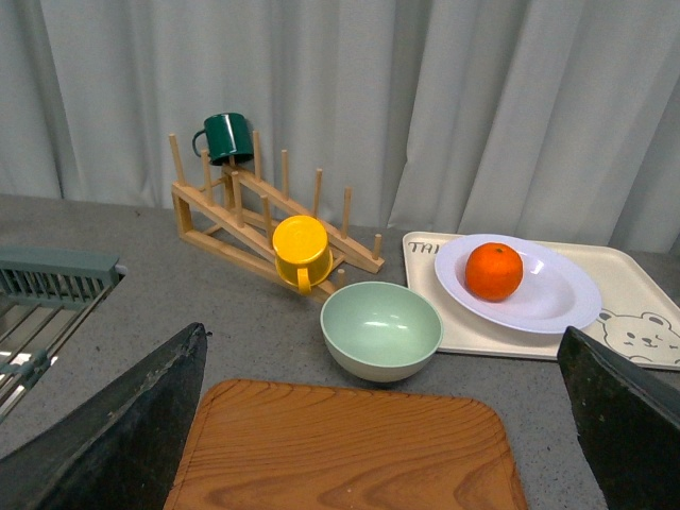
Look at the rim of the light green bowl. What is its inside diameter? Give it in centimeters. 13
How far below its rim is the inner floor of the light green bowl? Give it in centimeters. 5
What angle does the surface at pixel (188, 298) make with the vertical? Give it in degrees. 90
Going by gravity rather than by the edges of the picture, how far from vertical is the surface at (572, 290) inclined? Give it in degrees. 59
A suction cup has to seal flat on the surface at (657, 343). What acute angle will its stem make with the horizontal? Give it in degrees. 89
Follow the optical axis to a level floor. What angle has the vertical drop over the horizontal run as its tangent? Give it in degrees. 32
